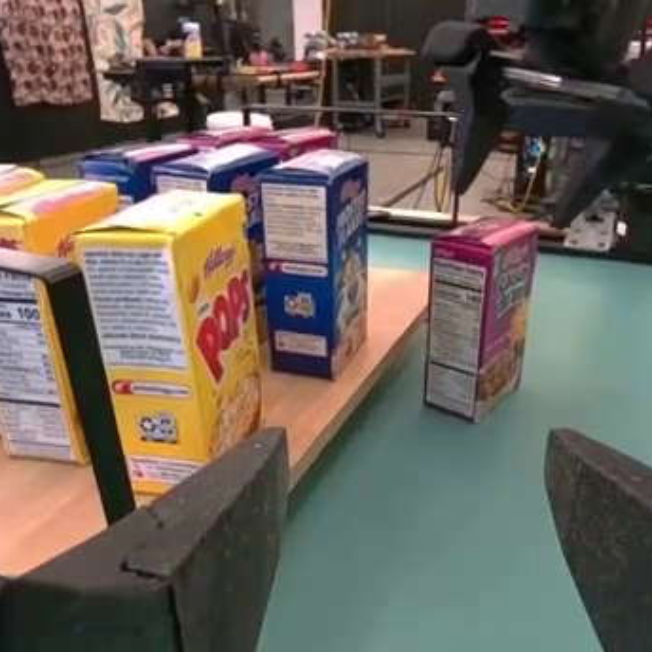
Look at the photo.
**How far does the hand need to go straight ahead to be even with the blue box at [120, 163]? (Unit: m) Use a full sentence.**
In the gripper's forward direction, the gap from the tips to the blue box at [120, 163] measures 0.286 m.

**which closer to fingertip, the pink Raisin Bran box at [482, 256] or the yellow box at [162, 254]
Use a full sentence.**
Weighing the pink Raisin Bran box at [482, 256] against the yellow box at [162, 254], the one closer to the hand is the yellow box.

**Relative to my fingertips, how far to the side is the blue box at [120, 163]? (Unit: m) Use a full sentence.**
Lining my fingers up with the blue box at [120, 163] takes a sideways move of 0.157 m to the left.

